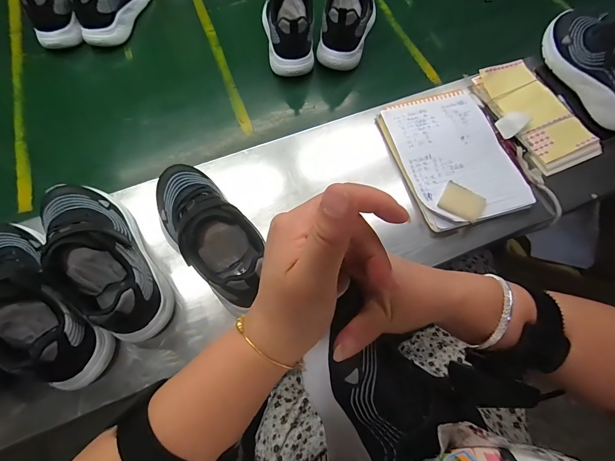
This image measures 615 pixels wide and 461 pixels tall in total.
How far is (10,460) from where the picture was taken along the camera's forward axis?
33.09 inches

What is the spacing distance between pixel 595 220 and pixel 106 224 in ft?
3.94

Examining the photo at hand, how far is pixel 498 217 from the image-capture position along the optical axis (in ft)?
1.39

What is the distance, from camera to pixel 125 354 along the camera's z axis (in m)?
0.35

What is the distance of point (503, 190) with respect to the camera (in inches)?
17.26

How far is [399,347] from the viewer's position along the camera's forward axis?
0.49 meters

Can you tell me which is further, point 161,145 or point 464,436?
point 161,145

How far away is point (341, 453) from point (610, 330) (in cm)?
24.2

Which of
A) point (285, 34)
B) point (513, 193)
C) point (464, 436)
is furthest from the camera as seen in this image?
point (285, 34)

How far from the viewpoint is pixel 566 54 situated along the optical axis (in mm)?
488

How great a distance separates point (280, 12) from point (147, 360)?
1.822ft

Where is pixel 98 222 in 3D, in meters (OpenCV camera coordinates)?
(-0.240, -0.009, 0.356)

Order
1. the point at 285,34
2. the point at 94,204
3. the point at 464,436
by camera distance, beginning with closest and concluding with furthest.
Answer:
1. the point at 464,436
2. the point at 94,204
3. the point at 285,34

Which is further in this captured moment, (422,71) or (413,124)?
(422,71)

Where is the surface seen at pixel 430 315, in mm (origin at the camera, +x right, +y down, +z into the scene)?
(87, 60, 220)

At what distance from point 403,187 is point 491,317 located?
0.813 ft

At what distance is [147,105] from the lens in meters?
0.53

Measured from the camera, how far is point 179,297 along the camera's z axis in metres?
0.44

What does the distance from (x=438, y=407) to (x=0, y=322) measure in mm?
406

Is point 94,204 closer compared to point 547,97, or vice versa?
point 94,204

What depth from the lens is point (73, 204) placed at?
1.220 ft

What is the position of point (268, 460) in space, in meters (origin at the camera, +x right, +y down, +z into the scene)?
(-0.047, 0.274, 0.366)

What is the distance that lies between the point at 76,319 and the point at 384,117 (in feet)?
1.53
